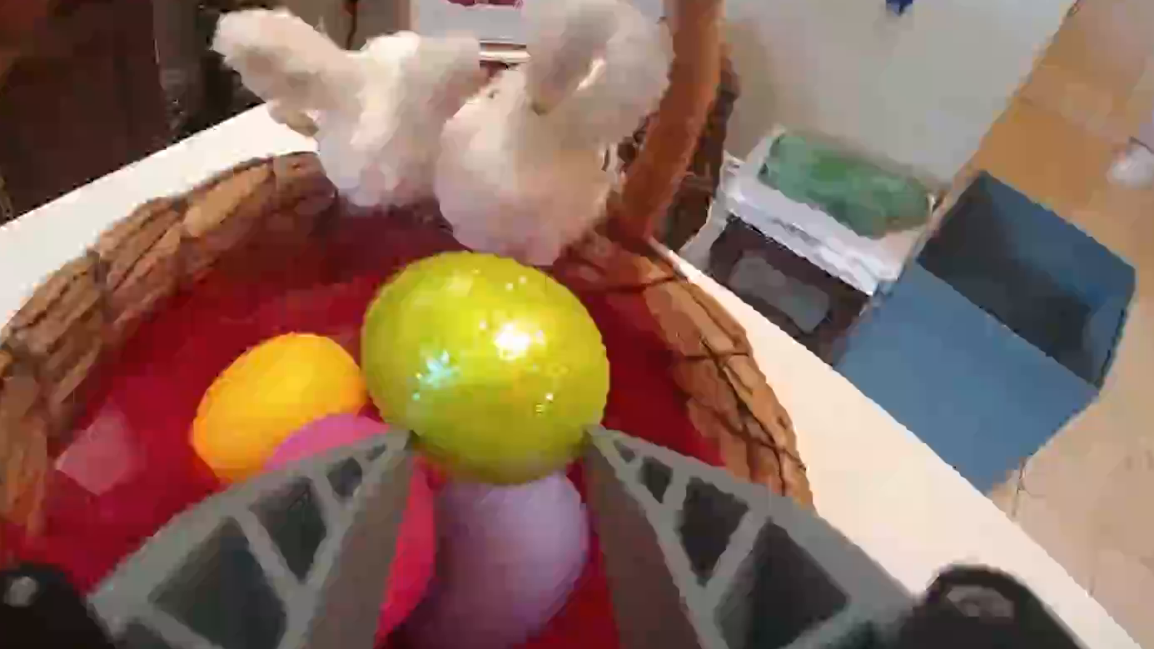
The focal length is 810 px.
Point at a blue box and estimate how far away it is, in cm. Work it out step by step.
Position in the image: (990, 341)
Edge pixels: (912, 263), (1087, 403)
Span in the image = sqrt((1087 - 912)^2 + (403 - 263)^2) = 224 px
Actual span: about 32.4 cm
Depth = focal length * actual span / span in the image = 810 * 32.4 / 224 = 117.2 cm
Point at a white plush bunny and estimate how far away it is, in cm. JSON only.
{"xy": [524, 181], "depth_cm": 23.4}
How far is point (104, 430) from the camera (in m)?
0.212
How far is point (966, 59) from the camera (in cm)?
127.1
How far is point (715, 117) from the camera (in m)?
1.311
